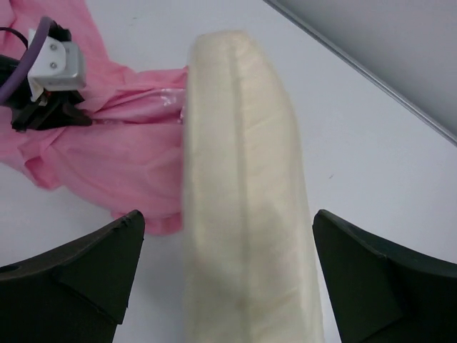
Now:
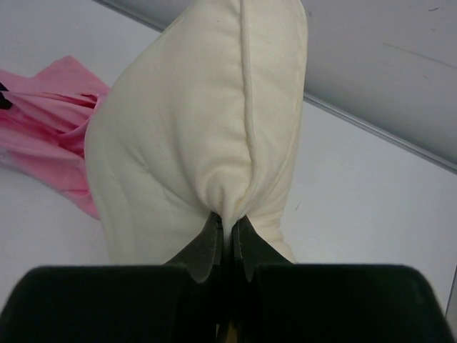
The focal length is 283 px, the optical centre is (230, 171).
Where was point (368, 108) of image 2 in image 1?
[420, 90]
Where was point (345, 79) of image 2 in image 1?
[405, 53]
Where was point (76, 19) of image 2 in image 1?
out of view
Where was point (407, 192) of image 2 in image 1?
[442, 181]
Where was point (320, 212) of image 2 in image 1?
[352, 185]
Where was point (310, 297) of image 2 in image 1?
on the gripper
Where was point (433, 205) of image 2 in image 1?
out of view
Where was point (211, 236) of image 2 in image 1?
on the gripper
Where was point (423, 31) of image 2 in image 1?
out of view
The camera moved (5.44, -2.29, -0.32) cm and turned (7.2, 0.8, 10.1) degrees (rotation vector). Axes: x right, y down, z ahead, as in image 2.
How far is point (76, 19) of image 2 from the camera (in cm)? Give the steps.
Same point in image 1: out of view, so can't triangulate
Estimated depth ≈ 63.5 cm
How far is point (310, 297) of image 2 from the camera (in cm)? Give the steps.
Same point in image 1: it moves with the camera, so can't triangulate
Estimated depth ≈ 3.2 cm
